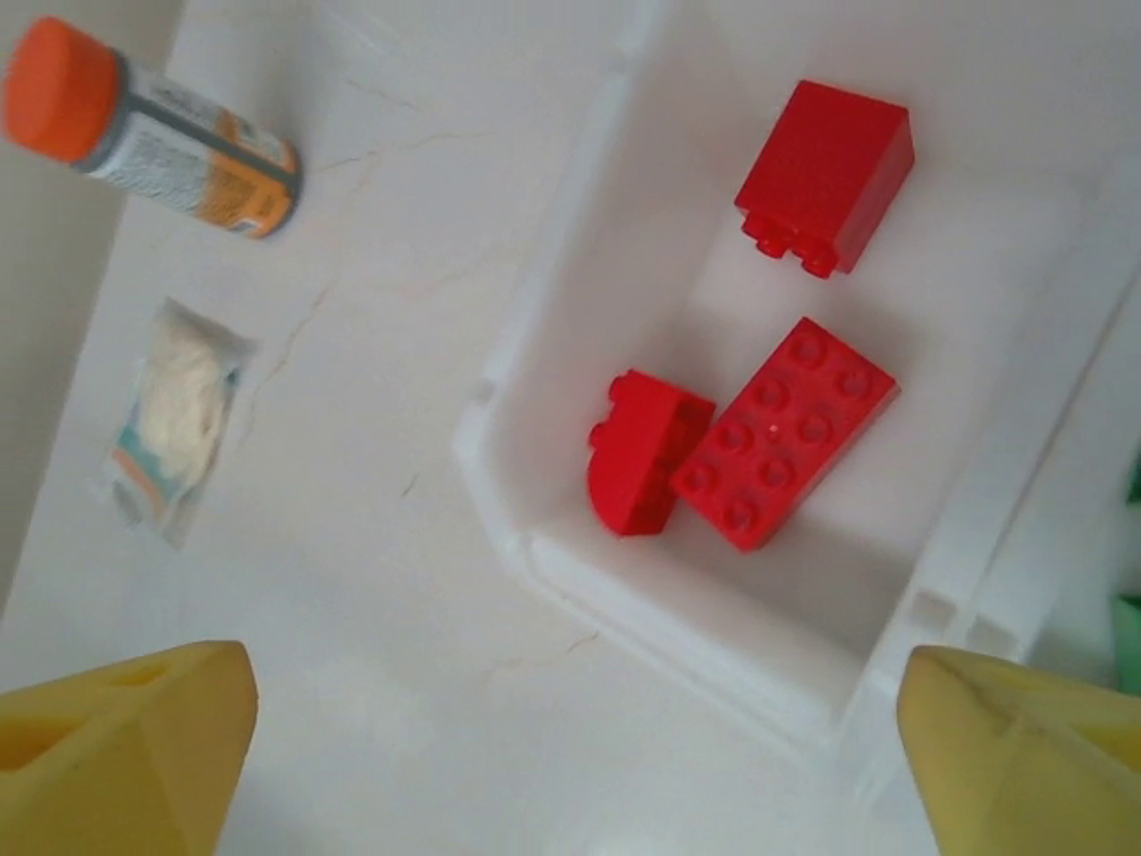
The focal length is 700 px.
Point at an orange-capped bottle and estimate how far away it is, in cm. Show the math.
Location: (152, 129)
Edges: (125, 189), (177, 84)
Size in pixels = √((177 - 125)² + (189 - 84)²) = 117 px
Physical size ≈ 5.0 cm
Distance = focal length × physical size / size in pixels = 700 × 5.0 / 117 = 29.9 cm
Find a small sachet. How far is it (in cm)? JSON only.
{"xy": [175, 419], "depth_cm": 36.8}
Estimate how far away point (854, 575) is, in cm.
20.3
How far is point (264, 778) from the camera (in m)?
0.318
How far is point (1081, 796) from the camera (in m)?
0.063
